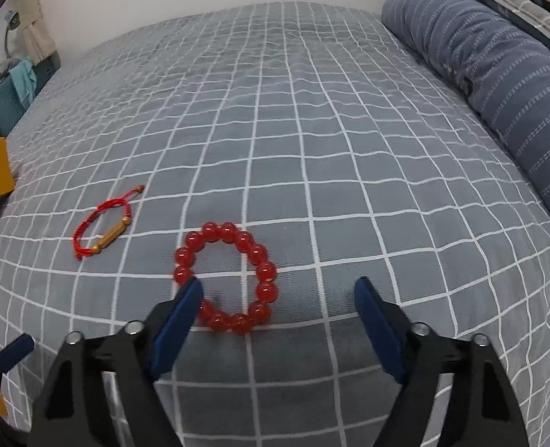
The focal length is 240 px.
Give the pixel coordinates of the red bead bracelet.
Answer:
(225, 277)

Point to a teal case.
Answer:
(0, 105)

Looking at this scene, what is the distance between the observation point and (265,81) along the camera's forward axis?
0.323m

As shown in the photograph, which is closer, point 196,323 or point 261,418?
point 261,418

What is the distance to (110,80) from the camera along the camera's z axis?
1.391ft

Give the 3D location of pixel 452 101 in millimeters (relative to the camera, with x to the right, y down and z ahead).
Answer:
(350, -240, 316)

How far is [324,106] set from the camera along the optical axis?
0.273 m

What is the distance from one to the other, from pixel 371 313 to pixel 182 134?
26.0cm

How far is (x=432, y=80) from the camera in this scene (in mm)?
366

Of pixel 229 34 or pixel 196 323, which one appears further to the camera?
pixel 229 34

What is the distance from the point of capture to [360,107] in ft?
0.892

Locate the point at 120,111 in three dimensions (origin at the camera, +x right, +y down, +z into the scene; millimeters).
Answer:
(-271, -193, 309)

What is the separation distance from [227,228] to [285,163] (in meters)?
0.087

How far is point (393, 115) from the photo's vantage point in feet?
0.868

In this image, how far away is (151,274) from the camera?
151 mm

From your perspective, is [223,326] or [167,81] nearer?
[223,326]

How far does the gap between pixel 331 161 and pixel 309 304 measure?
13.3 centimetres

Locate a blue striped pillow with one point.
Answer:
(503, 98)

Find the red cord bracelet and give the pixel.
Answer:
(103, 227)

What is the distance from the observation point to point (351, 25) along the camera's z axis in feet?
1.649

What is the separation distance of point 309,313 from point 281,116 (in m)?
0.220
